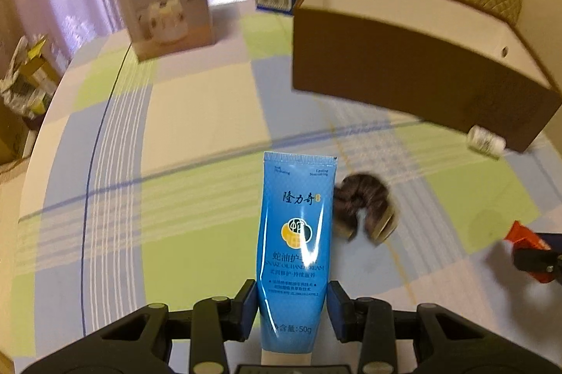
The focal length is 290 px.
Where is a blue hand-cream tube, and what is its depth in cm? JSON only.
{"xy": [298, 183], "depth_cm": 16.8}
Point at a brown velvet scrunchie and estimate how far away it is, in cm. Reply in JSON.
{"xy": [358, 192], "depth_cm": 24.0}
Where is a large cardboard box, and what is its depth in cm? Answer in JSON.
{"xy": [406, 47], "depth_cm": 24.7}
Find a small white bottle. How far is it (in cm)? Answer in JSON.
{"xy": [483, 141], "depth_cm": 29.3}
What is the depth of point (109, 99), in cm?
34.0
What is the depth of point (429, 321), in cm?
8.2
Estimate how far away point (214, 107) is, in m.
0.327
